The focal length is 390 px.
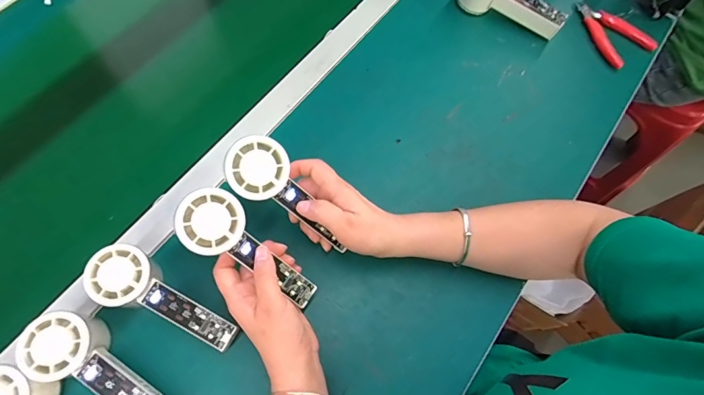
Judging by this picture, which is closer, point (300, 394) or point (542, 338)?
point (300, 394)

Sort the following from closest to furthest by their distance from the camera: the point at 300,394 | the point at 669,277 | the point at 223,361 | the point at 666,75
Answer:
the point at 669,277
the point at 300,394
the point at 223,361
the point at 666,75

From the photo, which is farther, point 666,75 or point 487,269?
point 666,75

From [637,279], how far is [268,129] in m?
0.407

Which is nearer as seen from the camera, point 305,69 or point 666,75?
point 305,69

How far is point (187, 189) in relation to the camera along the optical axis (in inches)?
17.80

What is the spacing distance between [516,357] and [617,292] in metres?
0.216

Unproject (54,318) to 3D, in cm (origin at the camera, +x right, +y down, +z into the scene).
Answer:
(-26.7, 10.9, 34.2)

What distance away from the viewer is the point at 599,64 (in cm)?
56.1

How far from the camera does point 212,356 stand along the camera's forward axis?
394 mm

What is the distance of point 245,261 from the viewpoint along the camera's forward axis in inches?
14.16

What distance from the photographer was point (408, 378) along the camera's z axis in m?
0.397

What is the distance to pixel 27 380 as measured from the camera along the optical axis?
0.324 m

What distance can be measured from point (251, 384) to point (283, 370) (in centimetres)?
7.2

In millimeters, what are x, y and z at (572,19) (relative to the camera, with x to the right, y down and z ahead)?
(317, -257, 583)

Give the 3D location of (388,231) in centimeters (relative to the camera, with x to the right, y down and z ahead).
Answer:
(3.4, 3.3, 38.1)

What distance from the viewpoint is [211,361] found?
392 mm

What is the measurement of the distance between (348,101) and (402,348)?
1.041 feet

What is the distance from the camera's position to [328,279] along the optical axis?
16.68 inches

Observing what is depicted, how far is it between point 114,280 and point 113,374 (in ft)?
0.271

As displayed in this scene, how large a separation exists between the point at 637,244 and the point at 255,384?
368mm

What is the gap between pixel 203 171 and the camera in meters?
0.458

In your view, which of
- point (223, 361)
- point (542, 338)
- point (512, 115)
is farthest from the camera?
point (542, 338)
